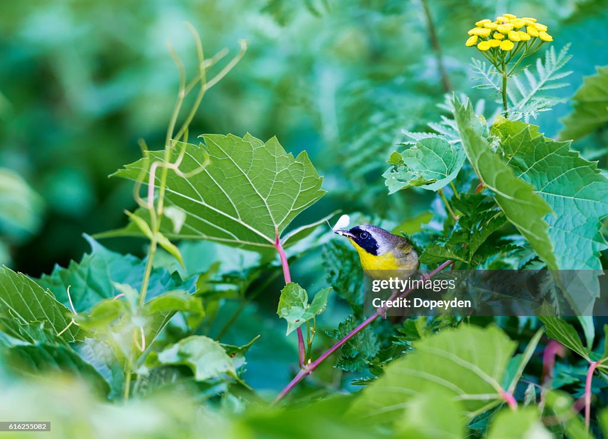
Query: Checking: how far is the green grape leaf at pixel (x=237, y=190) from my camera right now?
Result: 15.8 inches
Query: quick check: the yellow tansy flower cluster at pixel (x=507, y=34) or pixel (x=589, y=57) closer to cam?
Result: the yellow tansy flower cluster at pixel (x=507, y=34)
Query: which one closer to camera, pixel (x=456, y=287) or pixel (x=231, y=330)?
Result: pixel (x=456, y=287)
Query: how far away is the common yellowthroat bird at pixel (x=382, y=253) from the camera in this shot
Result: 16.4 inches
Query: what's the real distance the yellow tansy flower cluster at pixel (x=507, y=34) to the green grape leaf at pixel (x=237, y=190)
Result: 5.5 inches
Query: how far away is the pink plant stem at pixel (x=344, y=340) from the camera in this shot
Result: 14.8 inches
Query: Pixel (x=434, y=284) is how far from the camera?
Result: 15.2 inches
